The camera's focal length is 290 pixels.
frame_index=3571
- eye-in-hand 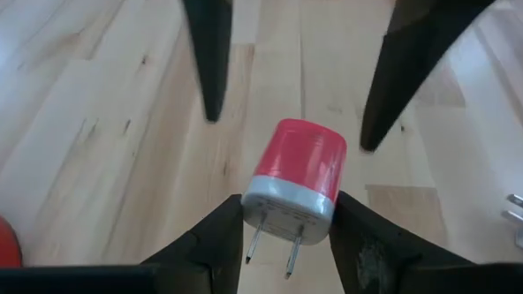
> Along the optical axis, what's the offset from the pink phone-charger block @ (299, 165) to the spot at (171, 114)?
142mm more distance.
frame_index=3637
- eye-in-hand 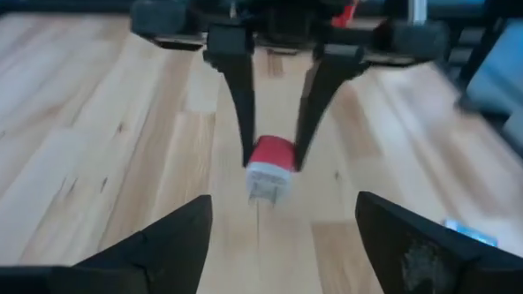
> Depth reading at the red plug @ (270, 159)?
It's roughly 178mm from the lens.
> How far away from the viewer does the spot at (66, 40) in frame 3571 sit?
290mm or so.
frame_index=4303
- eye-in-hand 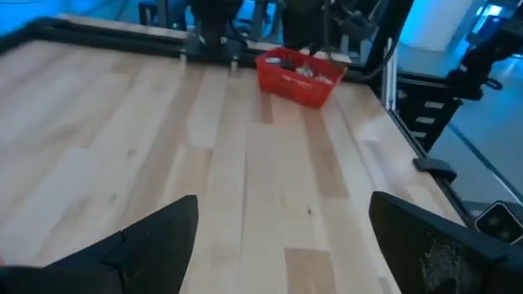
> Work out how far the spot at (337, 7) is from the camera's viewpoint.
It's 421mm away.
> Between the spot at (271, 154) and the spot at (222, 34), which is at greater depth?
That's the spot at (222, 34).
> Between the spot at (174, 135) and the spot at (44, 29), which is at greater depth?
That's the spot at (44, 29).
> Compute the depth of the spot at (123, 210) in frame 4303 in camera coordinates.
The camera is 289mm from the spot at (123, 210) in frame 4303.
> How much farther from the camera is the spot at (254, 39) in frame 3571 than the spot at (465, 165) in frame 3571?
By about 84mm.
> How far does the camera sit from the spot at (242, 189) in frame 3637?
Somewhere near 257mm.
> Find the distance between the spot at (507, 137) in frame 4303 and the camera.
Close to 2328mm.
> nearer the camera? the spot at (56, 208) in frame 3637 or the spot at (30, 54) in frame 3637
That would be the spot at (56, 208) in frame 3637.
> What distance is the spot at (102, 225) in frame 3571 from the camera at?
Looks like 182mm.
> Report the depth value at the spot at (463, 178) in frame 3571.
Depth: 193mm.
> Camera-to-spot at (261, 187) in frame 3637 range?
Approximately 180mm.
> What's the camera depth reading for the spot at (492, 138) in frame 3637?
Its depth is about 319mm.
